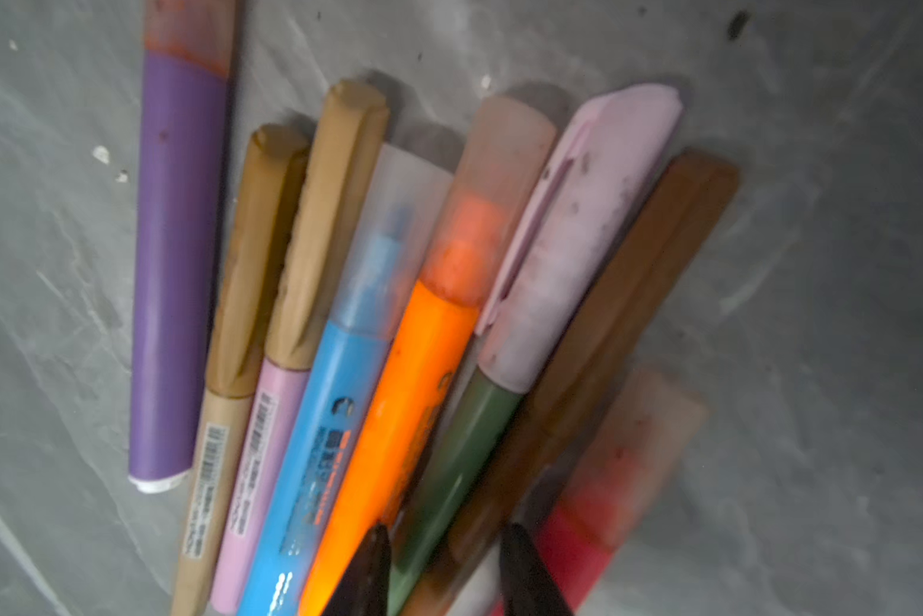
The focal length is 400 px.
To push the purple pen seen at column 179, row 269 toward the orange pen seen at column 386, row 417, which side of the purple pen seen at column 179, row 269 does my hand go on, right or left, from the camera's view? left
If sunlight bounced off a mirror at the orange pen seen at column 386, row 417 and landed on the purple pen seen at column 179, row 269, which way in the frame would the reflected light travel, right or left? left
Suppose the green pen seen at column 454, row 467 leans over sideways onto the brown pen seen at column 615, row 343. Which side of the green pen seen at column 454, row 467 should be propped, left or right, camera's view? right
If this picture were rotated 90 degrees clockwise, which of the fitted pink cap seen at column 573, row 239 or the orange pen seen at column 386, row 417 would be further left? the orange pen
